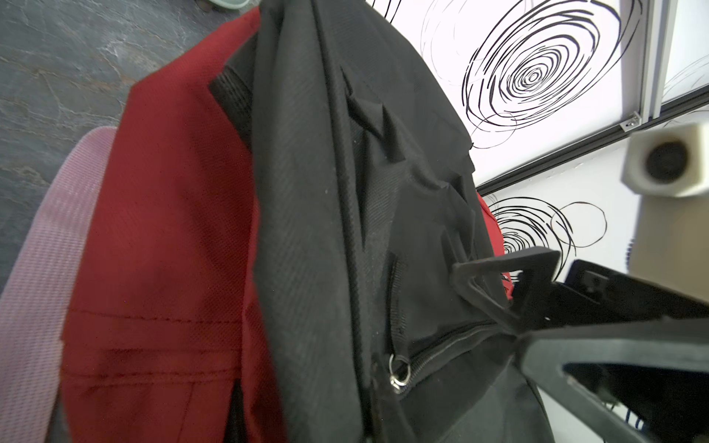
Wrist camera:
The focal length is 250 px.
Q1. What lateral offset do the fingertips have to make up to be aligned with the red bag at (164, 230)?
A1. 3.0 in to the left, roughly.

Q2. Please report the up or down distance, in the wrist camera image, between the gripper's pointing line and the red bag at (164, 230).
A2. Nudge it 1.6 in up.

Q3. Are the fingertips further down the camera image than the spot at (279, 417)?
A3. No.

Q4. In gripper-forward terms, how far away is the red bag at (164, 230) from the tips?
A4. Something like 1.0 in.

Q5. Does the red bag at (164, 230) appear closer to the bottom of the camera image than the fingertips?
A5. No.

